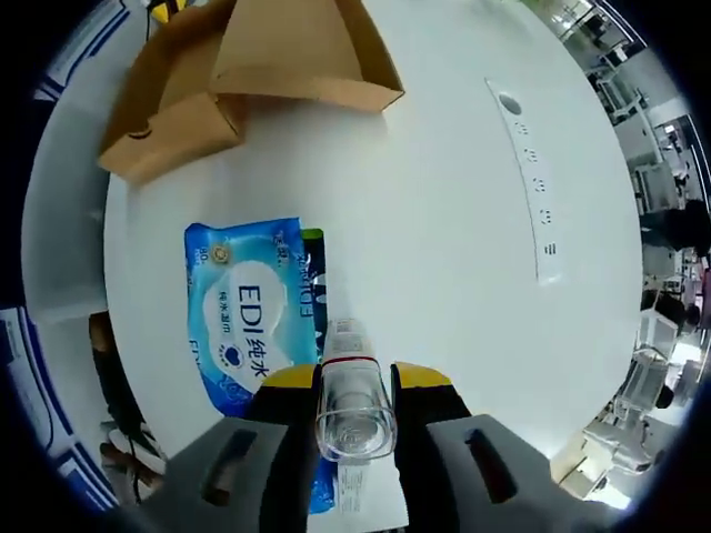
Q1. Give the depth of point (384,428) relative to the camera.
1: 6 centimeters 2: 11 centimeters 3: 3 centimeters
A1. 1

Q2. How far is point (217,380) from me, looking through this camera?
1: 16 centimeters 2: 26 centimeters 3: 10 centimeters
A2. 1

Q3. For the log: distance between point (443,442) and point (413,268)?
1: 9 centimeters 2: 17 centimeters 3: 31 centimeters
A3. 2

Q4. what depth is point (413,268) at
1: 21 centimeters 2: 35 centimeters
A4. 1

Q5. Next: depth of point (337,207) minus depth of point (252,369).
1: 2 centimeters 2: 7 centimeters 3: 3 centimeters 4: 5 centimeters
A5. 4

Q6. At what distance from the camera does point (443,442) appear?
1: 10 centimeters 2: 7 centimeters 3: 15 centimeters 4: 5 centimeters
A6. 4

